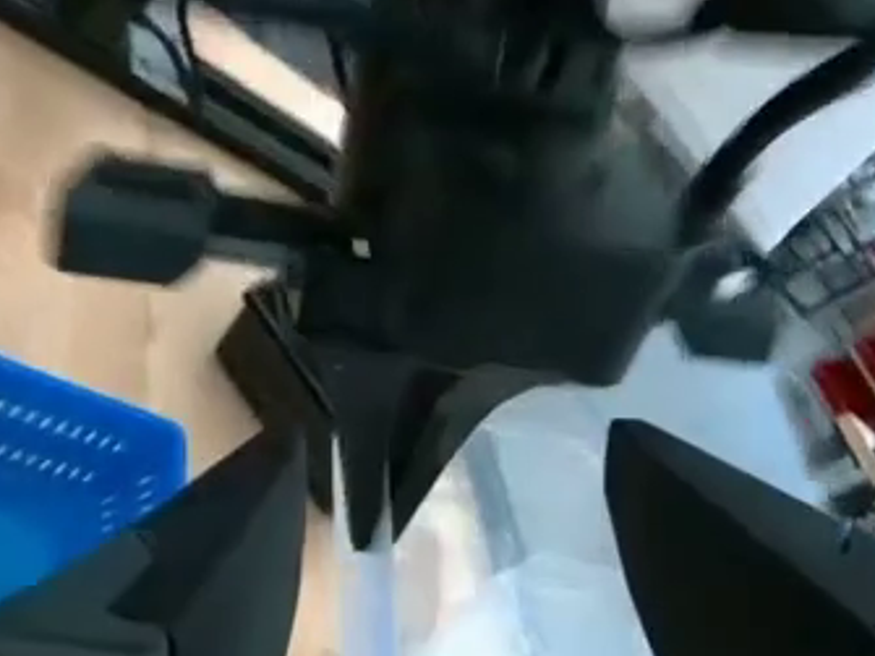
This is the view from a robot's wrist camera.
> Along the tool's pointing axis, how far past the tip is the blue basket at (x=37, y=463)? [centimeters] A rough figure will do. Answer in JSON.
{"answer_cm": 22}
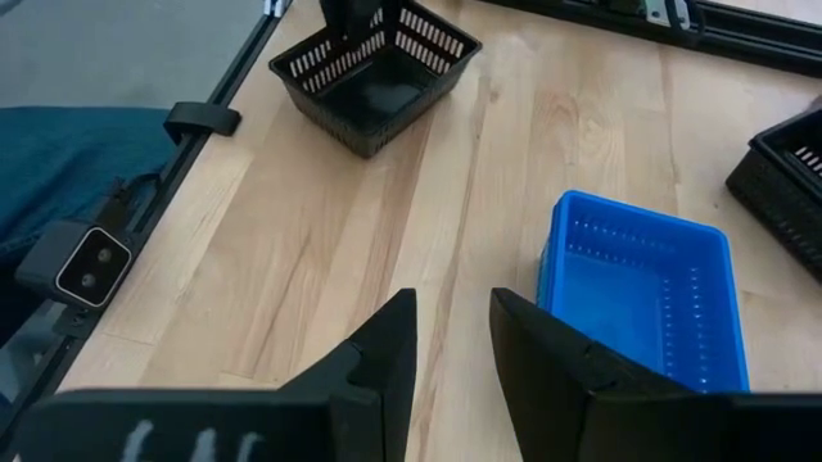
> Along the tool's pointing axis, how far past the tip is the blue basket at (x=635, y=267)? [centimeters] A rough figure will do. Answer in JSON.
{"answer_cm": 19}
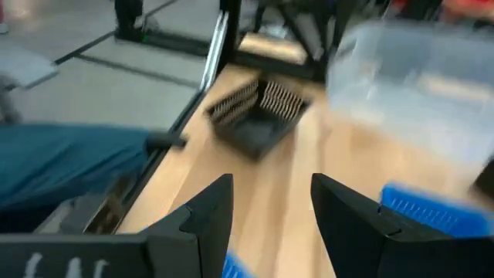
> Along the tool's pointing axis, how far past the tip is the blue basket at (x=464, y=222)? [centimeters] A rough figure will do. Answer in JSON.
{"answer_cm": 14}
